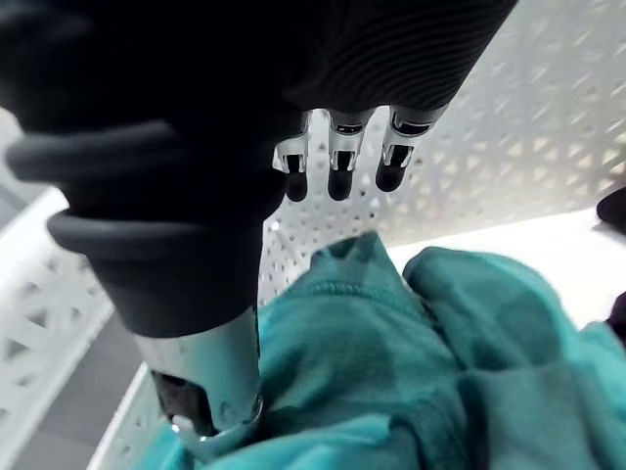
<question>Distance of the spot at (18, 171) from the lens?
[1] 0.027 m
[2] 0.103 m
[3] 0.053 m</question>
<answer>[3] 0.053 m</answer>
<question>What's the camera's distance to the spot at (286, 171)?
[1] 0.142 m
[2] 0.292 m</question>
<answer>[1] 0.142 m</answer>
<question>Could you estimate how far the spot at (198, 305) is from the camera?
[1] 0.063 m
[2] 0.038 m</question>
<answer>[1] 0.063 m</answer>
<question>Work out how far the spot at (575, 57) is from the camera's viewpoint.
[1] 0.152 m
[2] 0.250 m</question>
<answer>[1] 0.152 m</answer>
